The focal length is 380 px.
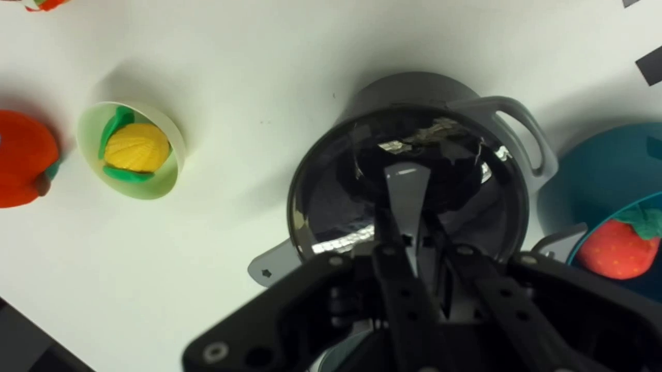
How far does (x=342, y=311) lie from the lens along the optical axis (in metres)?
0.122

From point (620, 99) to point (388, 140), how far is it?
160 mm

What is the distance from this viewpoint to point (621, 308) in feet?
0.320

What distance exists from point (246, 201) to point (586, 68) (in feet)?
0.855

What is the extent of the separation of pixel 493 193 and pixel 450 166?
24mm

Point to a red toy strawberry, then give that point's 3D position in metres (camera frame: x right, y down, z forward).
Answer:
(618, 248), at (0.166, 0.036, 0.221)

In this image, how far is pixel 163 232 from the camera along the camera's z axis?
14.63 inches

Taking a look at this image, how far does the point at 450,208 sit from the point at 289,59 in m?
0.149

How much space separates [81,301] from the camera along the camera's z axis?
46.9cm

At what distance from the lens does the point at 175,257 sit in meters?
0.388

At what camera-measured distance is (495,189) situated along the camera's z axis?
0.569 ft

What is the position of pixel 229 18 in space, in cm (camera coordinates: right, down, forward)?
(-6.8, -11.1, 24.9)

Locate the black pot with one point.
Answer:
(413,88)

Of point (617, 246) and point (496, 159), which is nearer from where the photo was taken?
point (496, 159)

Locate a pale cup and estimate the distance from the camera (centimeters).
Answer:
[175, 155], 27.5 centimeters

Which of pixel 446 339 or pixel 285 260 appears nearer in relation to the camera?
pixel 446 339

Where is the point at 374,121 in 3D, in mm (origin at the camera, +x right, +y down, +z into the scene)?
(19, -30, 171)

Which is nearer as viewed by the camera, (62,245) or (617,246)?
(617,246)

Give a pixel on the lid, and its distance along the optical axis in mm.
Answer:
(336, 175), 189 mm

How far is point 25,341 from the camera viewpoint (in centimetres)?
207.6

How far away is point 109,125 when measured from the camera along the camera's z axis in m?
0.264
